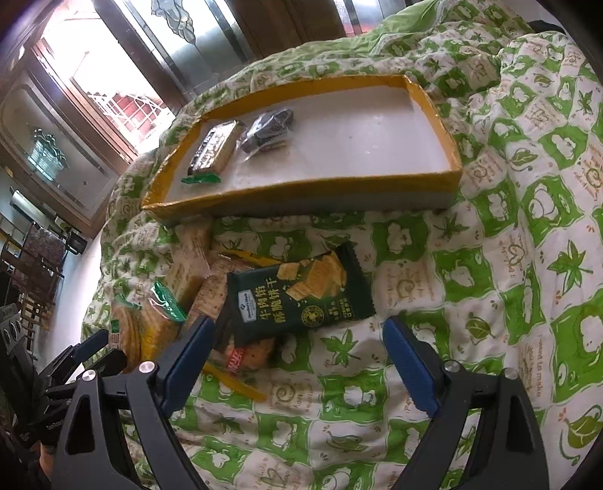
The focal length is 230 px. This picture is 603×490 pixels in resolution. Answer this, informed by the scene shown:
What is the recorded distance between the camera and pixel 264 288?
0.149 metres

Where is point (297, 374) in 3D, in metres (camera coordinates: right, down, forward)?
(-0.001, 0.081, 0.140)

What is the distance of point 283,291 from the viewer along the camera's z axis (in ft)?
0.486

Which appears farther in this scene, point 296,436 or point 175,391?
point 296,436

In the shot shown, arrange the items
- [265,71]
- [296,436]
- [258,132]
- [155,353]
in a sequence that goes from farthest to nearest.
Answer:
1. [265,71]
2. [258,132]
3. [155,353]
4. [296,436]

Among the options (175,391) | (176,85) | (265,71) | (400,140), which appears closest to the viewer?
(175,391)

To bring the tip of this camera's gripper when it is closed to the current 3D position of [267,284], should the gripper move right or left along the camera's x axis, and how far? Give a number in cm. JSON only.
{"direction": "left", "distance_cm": 2.2}

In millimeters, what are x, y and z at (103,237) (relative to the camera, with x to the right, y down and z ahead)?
(-344, -28, 298)

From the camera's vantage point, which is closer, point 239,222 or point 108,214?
point 239,222

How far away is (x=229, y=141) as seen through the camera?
0.252 meters

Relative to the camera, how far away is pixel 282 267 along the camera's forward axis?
0.502 feet

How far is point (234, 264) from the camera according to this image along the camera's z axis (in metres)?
0.169

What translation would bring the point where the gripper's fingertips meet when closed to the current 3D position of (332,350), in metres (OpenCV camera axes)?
(0.020, 0.026, 0.009)

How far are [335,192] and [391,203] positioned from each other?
0.043m

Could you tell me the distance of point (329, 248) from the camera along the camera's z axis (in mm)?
170

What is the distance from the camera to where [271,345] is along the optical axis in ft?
0.479

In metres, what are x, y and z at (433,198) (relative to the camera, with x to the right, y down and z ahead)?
(0.095, -0.039, 0.141)

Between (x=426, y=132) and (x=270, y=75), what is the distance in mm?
256

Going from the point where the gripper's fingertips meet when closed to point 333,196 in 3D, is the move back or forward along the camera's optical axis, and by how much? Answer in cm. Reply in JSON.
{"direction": "forward", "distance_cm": 2.5}

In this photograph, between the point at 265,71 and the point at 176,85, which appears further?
the point at 176,85

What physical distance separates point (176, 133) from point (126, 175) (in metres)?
0.110

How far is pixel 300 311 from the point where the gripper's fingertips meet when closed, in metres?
0.015

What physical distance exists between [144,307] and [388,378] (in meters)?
0.207

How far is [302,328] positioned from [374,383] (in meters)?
0.059

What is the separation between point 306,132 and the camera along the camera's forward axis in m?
0.233

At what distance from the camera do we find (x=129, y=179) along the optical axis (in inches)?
11.24

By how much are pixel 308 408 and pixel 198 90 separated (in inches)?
55.62
